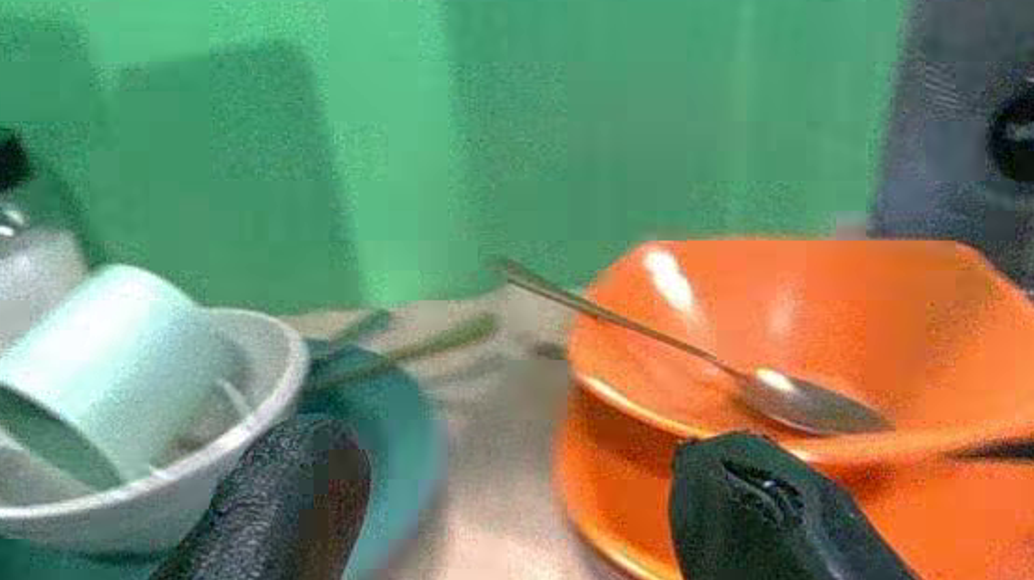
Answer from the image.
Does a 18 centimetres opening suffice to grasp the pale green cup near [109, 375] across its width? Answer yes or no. Yes.
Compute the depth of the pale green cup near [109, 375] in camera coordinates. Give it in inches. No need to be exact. 12 inches.
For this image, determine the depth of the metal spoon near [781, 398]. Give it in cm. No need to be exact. 33 centimetres.
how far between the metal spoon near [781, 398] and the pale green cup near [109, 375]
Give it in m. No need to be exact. 0.28 metres.
